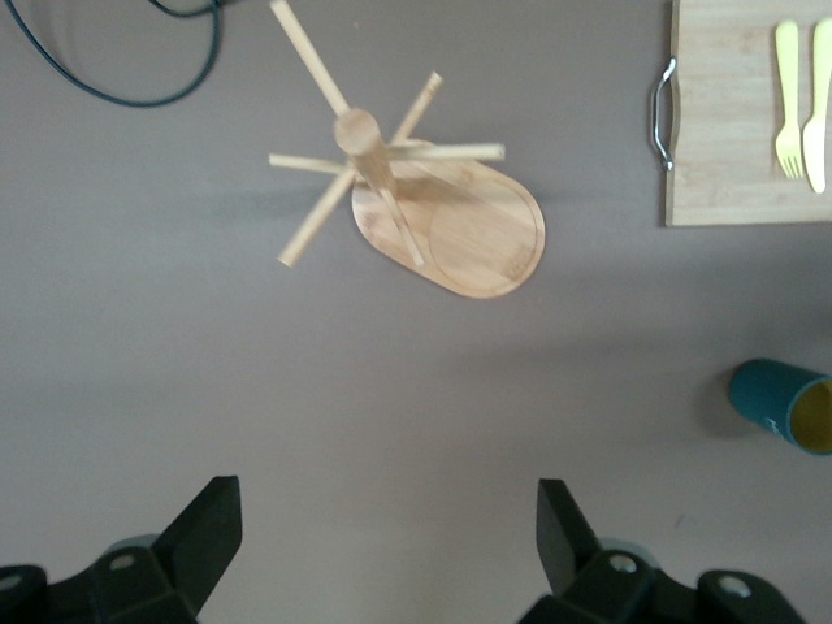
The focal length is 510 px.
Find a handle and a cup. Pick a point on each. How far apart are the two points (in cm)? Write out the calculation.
Handle: pixel (671, 65), depth: about 53.3 cm
Cup: pixel (784, 397), depth: about 51.0 cm
Difference in the image plane: about 36.5 cm
Depth difference = 53.3 - 51.0 = 2.3 cm
Total distance = sqrt(difference in the image plane^2 + depth difference^2) = sqrt(36.5^2 + 2.3^2) = 36.6 cm
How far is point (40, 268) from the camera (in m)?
0.564
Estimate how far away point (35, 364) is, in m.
0.578
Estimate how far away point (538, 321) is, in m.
0.580
